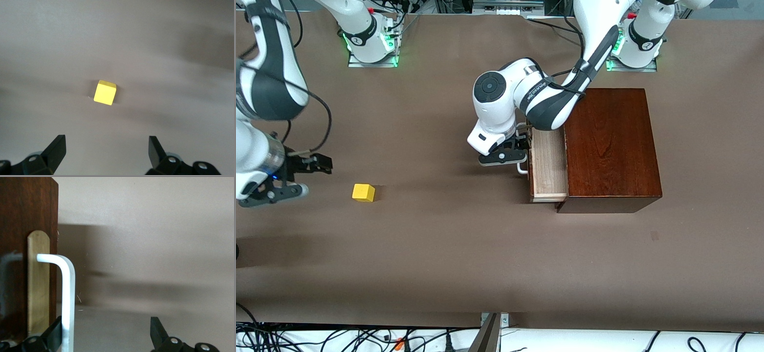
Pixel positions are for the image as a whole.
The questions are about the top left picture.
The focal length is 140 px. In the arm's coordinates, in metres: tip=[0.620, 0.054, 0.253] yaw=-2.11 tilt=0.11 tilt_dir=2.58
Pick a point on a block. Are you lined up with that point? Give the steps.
Block: at (105, 92)
Going straight down, the gripper lands at: (113, 92)
Gap right in the picture ≈ -0.020 m
Gap up in the picture ≈ -0.002 m
Picture right, in the arm's axes = (cos(yaw), sin(yaw)) = (cos(-2.11), sin(-2.11)) = (-0.513, -0.858)
Picture up, in the arm's axes = (-sin(yaw), cos(yaw)) = (0.858, -0.513)
Move = gap right × picture right + gap up × picture up = -0.020 × (-0.513, -0.858) + (-0.002) × (0.858, -0.513) = (0.009, 0.018) m
New position = tip + move = (0.620, 0.054) + (0.009, 0.018) = (0.629, 0.072) m
Distance to move = √(0.009² + 0.018²) = 0.02012 m
Lined up (within 0.02 m)? 0.02012 ≥ 0.02, so no
